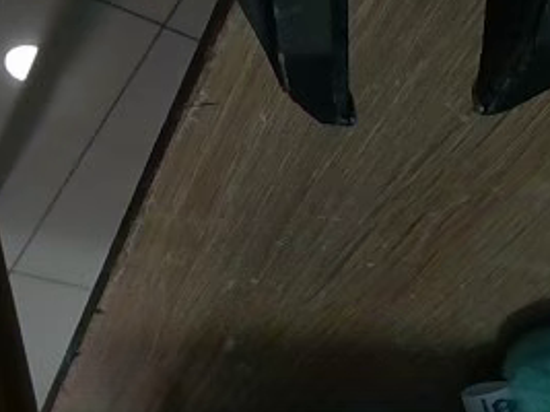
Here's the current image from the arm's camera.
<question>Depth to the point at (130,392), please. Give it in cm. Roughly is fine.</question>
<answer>That's 24 cm.</answer>
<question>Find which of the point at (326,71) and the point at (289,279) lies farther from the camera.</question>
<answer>The point at (289,279), by depth.</answer>
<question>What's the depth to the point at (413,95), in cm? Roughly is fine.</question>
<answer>Roughly 16 cm from the viewpoint.</answer>
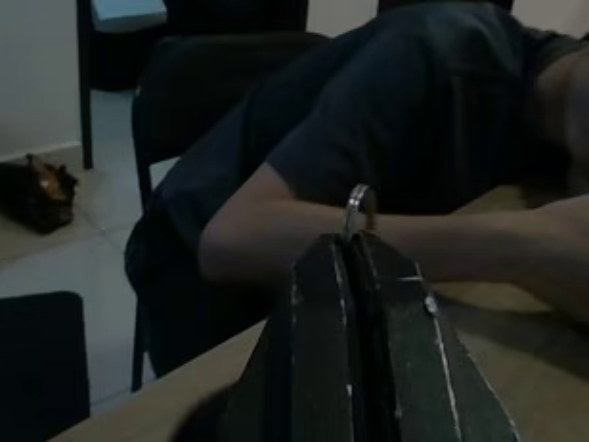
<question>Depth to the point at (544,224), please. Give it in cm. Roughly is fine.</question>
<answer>That's 54 cm.</answer>
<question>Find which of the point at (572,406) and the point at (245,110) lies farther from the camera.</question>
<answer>The point at (245,110), by depth.</answer>
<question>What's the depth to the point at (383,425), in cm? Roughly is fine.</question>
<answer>Roughly 8 cm from the viewpoint.</answer>
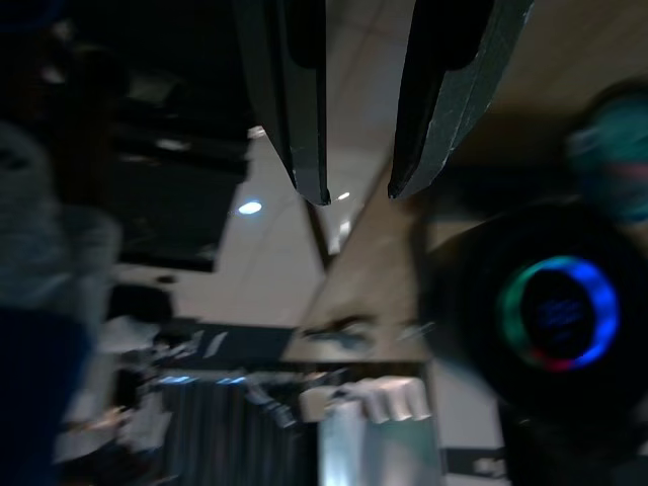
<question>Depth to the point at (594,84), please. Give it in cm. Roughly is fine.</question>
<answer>That's 24 cm.</answer>
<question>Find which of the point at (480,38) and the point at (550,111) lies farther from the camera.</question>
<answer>The point at (550,111), by depth.</answer>
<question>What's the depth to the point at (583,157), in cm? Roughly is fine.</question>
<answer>Roughly 28 cm from the viewpoint.</answer>
